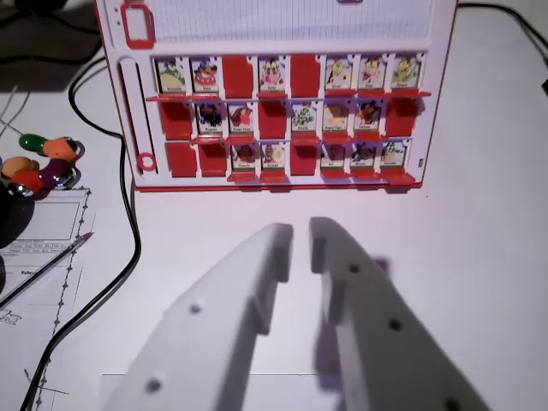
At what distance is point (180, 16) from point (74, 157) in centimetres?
19.7

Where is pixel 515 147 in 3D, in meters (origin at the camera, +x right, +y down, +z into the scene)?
(0.275, -0.054, 0.340)

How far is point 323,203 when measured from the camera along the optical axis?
318 mm

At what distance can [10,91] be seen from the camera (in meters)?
0.380

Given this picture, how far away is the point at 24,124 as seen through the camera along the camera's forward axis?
1.180 ft

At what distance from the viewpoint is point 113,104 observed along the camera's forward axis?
1.207 feet

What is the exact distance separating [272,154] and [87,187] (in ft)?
0.680

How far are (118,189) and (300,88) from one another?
0.222m

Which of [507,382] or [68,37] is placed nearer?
[507,382]

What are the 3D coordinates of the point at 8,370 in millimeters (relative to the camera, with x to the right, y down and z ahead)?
(-241, 159, 259)

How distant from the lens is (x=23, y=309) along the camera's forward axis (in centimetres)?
28.0

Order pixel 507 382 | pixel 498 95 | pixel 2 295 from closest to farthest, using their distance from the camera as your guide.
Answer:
pixel 507 382, pixel 2 295, pixel 498 95

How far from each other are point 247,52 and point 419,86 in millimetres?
163

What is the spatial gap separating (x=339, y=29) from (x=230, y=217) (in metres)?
0.205

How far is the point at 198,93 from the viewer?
28.3 centimetres

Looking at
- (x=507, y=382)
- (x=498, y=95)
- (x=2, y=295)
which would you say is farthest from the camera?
(x=498, y=95)

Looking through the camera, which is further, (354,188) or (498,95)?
(498,95)

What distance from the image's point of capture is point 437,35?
0.860ft

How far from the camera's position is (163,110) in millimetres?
284

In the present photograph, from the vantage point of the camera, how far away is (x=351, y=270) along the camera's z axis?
7.8cm

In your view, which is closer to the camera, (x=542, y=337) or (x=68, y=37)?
(x=542, y=337)

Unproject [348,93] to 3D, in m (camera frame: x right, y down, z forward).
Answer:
(0.069, -0.096, 0.281)

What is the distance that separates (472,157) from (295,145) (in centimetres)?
20.6
